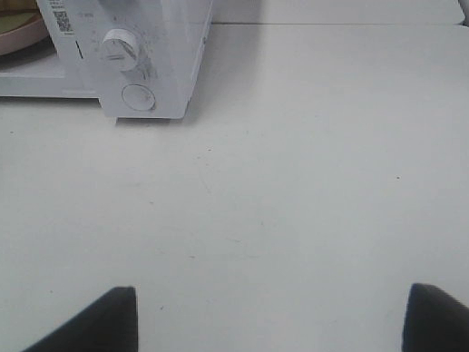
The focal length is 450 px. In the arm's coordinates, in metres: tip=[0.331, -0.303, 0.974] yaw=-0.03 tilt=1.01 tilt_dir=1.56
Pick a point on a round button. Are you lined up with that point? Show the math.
Round button: at (137, 95)
Where the gripper would land if lowered vertically: below the image
Offset right in the image ≈ -0.144 m
Offset up in the image ≈ 0.346 m
Image right, in the arm's axes = (cos(yaw), sin(yaw)) = (cos(-0.03), sin(-0.03)) = (1.000, -0.030)
Image up, in the arm's axes = (-sin(yaw), cos(yaw)) = (0.030, 1.000)
Move = offset right × image right + offset up × image up = -0.144 × (1.000, -0.030) + 0.346 × (0.030, 1.000) = (-0.134, 0.350) m
Goal = tip + move = (0.331, -0.303) + (-0.134, 0.350) = (0.197, 0.047) m
Distance to move = √((-0.134)² + 0.350²) = 0.375 m
Lined up (within 0.02 m)? 0.375 ≥ 0.02, so no
